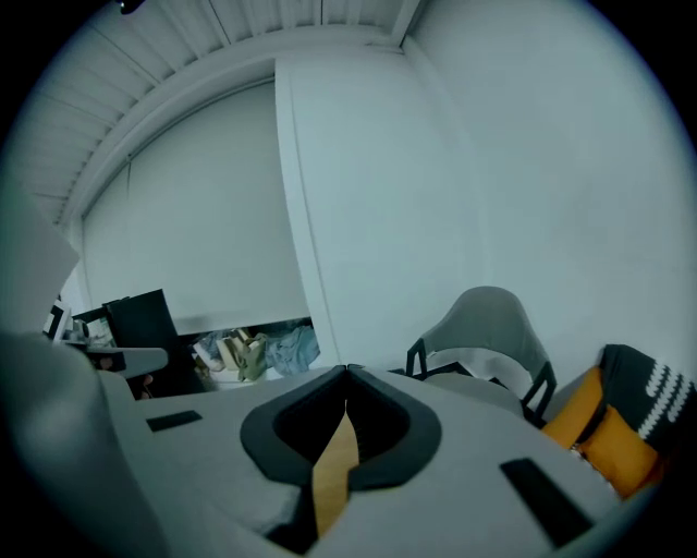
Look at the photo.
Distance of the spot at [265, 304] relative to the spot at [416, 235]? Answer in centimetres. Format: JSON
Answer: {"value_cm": 106.6}
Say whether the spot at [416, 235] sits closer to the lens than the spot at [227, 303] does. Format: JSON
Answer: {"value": true}
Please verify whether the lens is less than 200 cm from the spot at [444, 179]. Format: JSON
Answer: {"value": true}
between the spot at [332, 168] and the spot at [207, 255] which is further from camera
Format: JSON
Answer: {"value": "spot at [207, 255]"}
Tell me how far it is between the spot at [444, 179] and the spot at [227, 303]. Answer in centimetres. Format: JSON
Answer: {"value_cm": 166.9}
